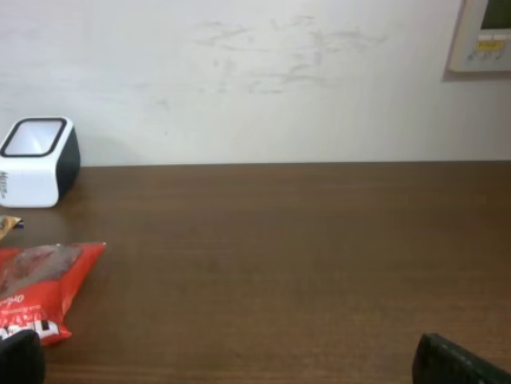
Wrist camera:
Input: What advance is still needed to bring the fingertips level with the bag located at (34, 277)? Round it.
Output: 8 in
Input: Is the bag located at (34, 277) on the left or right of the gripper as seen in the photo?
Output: left
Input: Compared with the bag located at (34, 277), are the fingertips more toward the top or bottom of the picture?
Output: bottom
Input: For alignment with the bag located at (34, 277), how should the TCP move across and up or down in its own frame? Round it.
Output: 7 in left and 5 in down
